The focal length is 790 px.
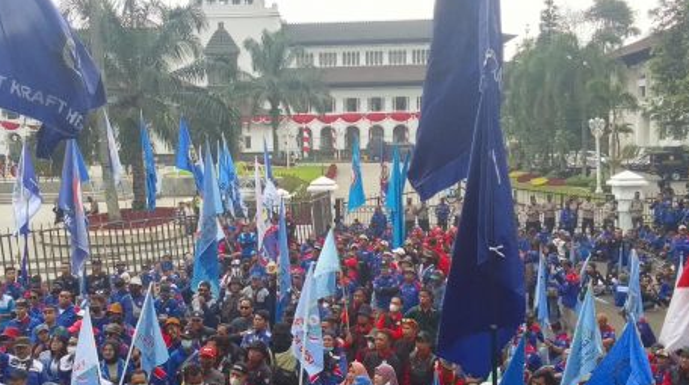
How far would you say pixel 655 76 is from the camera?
3659 centimetres

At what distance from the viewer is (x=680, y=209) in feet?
66.2

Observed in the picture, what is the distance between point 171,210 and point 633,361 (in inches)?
705

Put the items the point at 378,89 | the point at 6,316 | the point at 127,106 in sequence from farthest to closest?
the point at 378,89 > the point at 127,106 > the point at 6,316

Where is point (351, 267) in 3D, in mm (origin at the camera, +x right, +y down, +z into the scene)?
(108, 1235, 12882)

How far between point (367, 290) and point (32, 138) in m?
13.0

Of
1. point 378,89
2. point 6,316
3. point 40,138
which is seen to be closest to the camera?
point 40,138

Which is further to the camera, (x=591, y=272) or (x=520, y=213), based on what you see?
(x=520, y=213)

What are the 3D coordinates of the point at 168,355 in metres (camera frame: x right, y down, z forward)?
(-1.70, 1.57, 7.52)

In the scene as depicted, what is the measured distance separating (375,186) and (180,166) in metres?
25.5

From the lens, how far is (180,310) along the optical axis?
10345mm

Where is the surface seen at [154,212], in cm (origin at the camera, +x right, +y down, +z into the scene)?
(-521, 54, 2137)

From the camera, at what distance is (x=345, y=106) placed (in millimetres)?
69969

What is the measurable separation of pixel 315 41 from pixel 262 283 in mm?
63515

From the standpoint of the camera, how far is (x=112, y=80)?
23236mm

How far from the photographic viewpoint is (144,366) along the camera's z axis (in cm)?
706

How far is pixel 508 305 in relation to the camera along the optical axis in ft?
14.0

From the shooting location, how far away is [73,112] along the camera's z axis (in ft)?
19.7

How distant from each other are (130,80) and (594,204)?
15.2 meters

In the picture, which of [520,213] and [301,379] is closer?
[301,379]

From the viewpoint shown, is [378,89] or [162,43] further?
[378,89]

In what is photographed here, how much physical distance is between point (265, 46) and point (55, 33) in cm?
4461

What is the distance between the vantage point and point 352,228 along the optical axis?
1864cm
